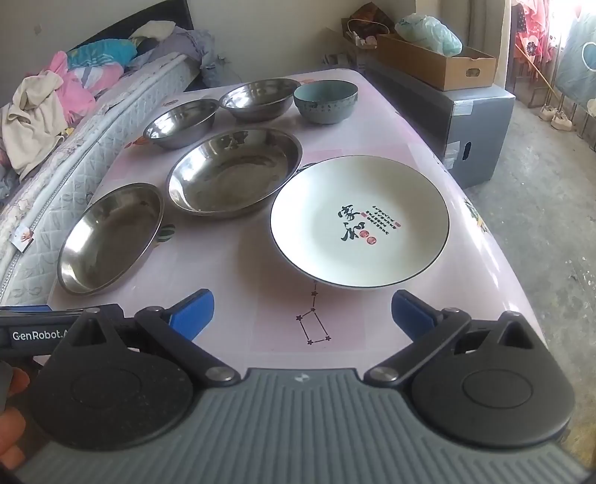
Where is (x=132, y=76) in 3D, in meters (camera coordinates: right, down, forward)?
(-0.881, -0.791, 1.096)

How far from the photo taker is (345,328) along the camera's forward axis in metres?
0.230

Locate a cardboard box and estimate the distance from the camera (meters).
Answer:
(436, 61), 0.684 meters

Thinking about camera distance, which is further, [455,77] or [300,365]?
[455,77]

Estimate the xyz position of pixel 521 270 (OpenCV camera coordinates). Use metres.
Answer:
(0.743, 0.144, 0.720)

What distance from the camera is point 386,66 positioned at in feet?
3.036

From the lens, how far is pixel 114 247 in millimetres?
330

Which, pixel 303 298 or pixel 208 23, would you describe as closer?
pixel 303 298

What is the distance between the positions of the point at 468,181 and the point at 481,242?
2.814 feet

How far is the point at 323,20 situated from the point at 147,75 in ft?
4.102

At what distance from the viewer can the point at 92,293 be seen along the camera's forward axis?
26.4 cm

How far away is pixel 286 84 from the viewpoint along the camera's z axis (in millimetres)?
529

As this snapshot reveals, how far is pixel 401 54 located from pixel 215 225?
2.978 ft

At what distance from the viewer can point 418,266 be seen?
0.765 feet

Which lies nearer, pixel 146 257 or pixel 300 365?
pixel 300 365

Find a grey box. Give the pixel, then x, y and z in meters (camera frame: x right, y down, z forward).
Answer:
[473,123], at (0.569, -0.346, 0.749)

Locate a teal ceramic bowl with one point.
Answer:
(326,101)

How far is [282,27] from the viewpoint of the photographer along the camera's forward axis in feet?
5.186

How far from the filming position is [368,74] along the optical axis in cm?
108.2

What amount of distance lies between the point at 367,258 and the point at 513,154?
1.414m
